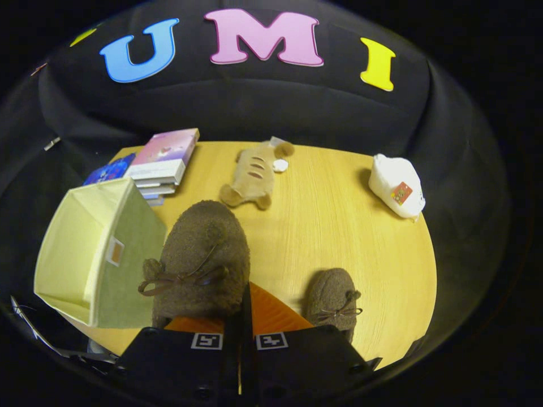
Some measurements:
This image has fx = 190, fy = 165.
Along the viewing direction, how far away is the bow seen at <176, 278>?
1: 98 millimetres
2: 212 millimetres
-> 1
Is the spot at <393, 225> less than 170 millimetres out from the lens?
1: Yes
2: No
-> 2
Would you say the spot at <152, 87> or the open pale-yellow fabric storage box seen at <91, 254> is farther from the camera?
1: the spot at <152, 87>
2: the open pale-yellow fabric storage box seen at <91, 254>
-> 1
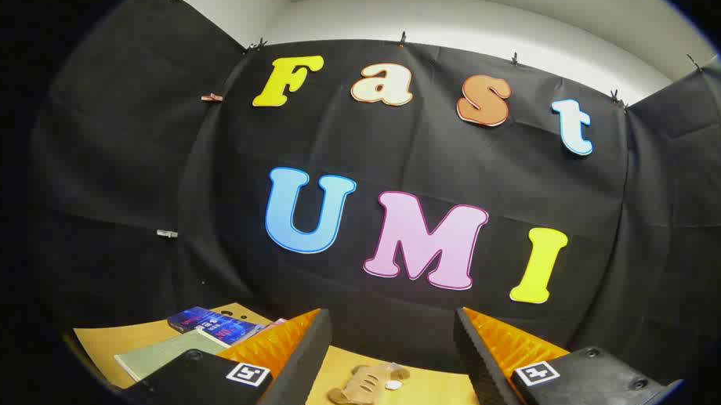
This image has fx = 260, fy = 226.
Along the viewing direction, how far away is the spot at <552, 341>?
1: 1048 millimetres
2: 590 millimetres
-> 2
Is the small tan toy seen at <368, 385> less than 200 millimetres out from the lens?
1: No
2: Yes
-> 1
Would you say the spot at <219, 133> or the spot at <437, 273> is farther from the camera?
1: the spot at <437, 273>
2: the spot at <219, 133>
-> 2
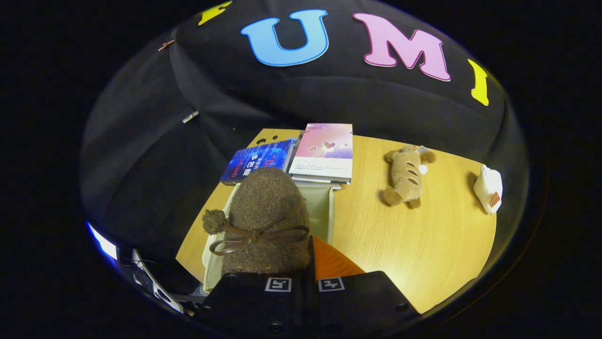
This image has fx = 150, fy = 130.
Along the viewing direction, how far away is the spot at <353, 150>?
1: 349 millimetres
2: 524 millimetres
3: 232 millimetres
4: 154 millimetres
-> 2
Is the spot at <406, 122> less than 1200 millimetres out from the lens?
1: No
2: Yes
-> 2
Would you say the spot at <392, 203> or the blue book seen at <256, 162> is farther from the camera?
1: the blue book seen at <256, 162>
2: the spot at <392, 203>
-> 1
